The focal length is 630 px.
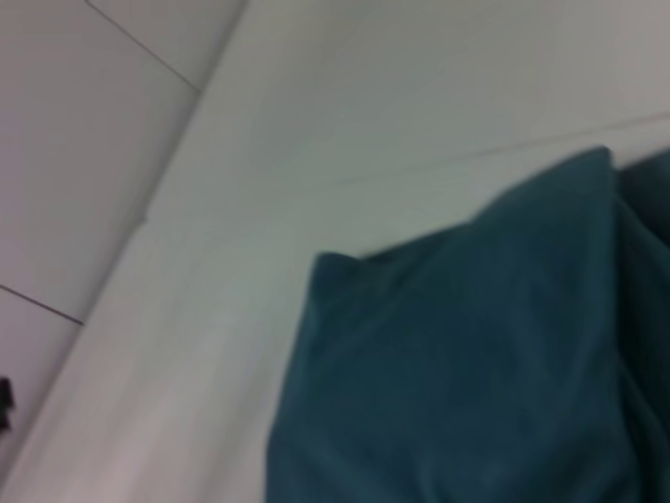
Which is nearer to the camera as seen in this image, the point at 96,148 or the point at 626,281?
the point at 626,281

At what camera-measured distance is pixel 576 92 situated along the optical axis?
436mm

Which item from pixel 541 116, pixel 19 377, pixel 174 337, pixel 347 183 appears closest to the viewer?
pixel 541 116

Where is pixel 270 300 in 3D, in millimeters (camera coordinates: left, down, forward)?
(62, 40, 559)

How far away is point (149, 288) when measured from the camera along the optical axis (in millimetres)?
749

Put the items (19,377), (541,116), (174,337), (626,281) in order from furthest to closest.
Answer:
(19,377)
(174,337)
(541,116)
(626,281)

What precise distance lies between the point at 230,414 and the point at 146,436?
123 mm

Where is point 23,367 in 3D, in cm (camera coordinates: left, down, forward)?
(40.1, 14.2, 80.8)

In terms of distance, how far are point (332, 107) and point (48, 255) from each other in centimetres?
43.3

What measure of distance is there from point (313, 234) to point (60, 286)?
17.37 inches

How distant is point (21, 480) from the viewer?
28.64 inches

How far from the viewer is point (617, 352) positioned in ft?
1.01

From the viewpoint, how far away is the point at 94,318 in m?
0.82

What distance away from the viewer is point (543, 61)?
0.47 metres

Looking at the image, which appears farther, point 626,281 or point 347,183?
point 347,183

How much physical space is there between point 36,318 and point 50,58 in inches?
13.27

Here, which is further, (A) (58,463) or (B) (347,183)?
(A) (58,463)

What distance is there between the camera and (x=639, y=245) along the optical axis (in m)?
0.33

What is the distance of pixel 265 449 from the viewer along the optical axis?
460 millimetres

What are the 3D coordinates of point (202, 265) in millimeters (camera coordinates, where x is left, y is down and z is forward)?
(150, 12, 684)

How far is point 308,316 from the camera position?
501 mm

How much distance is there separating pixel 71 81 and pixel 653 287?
0.78 meters

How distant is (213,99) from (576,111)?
2.025ft
